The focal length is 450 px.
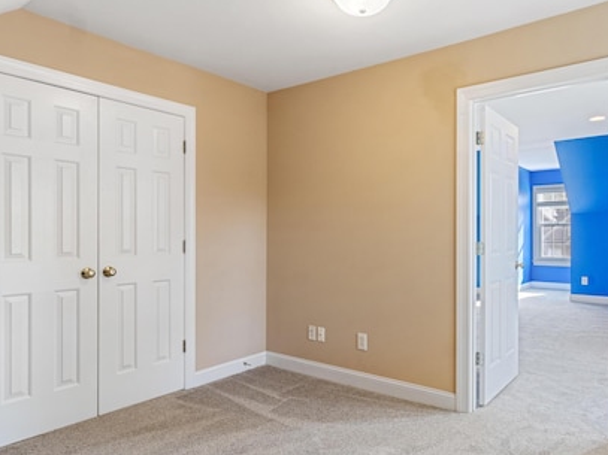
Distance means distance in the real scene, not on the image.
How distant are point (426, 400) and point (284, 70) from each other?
264 centimetres

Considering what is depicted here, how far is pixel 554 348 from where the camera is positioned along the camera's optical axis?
4307mm

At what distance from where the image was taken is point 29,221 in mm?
2720

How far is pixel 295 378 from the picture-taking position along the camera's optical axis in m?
3.60

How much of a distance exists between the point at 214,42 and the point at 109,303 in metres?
1.84

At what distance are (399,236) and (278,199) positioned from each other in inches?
48.8

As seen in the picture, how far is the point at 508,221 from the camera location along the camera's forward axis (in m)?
3.28

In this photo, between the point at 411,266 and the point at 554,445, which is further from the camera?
the point at 411,266

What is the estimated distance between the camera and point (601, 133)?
5.58m

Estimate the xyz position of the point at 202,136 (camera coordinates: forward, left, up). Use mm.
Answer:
(3571, 761, 698)

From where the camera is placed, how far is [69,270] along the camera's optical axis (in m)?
2.88

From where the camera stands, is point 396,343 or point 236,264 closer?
point 396,343

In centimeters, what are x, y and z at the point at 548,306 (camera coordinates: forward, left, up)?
(673, -394, -127)

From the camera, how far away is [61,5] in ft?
8.63

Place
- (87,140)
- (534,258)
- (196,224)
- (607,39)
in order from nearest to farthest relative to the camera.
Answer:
(607,39) < (87,140) < (196,224) < (534,258)

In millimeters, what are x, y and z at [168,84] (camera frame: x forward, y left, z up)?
(3370, 955, 1027)

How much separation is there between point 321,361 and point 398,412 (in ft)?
2.92

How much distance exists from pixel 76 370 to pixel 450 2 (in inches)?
121

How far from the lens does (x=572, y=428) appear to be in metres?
2.47

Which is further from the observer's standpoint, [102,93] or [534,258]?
[534,258]

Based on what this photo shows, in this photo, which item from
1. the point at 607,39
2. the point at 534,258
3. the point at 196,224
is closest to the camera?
the point at 607,39

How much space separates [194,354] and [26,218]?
4.87 ft

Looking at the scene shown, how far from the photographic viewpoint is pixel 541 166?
8.57 meters
